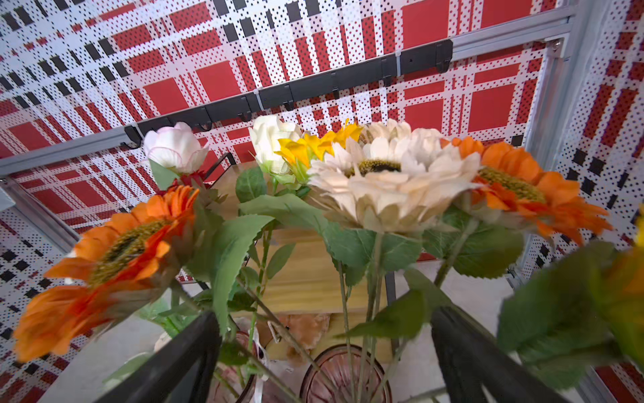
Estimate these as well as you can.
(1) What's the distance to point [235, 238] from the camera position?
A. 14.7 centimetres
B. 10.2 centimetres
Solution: A. 14.7 centimetres
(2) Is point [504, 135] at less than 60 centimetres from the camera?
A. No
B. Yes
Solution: B. Yes
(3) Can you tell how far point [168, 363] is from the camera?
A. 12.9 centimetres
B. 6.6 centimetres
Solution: B. 6.6 centimetres
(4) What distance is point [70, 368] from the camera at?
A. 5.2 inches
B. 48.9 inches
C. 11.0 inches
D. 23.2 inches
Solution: D. 23.2 inches
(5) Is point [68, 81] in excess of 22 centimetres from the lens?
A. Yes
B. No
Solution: A. Yes
